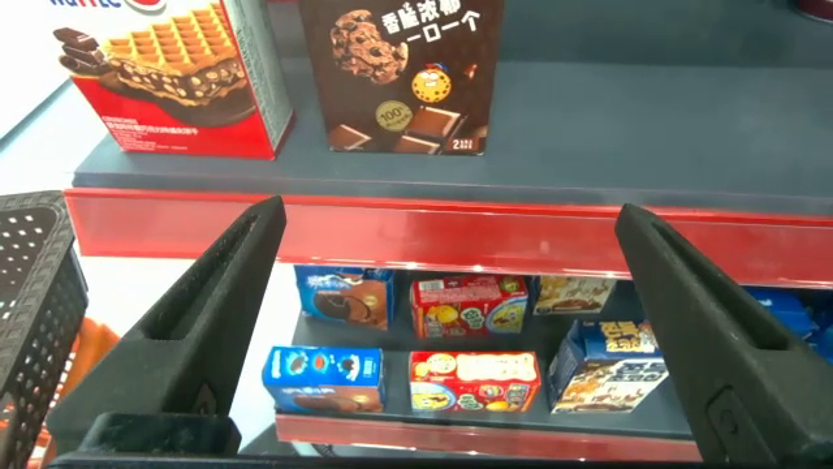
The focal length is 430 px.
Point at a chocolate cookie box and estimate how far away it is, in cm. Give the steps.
Position in the image: (404, 54)
Endpoints: (315, 77), (493, 77)
Span in the image = 493 − 315 = 178 px
True span ≈ 8.3 cm
Depth = focal length × true span ÷ span in the image = 430 × 8.3 ÷ 178 = 20.1 cm
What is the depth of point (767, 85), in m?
0.28
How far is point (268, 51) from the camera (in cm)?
21.2
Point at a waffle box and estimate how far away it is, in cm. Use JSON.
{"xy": [169, 60], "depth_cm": 18.9}
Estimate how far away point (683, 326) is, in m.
0.10
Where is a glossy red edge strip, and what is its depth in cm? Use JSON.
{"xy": [518, 443], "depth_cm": 49.4}
